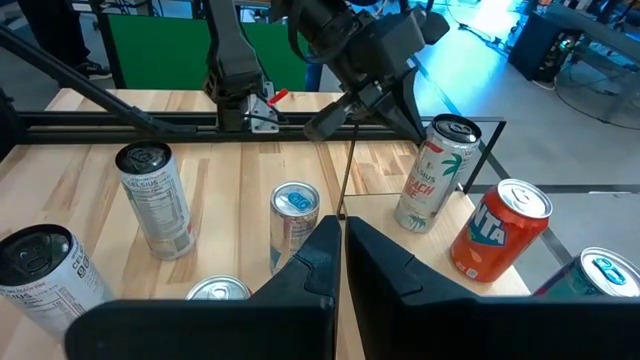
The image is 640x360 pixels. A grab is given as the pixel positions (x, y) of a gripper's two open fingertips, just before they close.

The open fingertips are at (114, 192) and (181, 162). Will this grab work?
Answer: Yes

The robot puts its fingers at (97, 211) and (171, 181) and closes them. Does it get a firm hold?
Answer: No

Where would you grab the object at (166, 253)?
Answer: [[112, 188], [187, 168]]

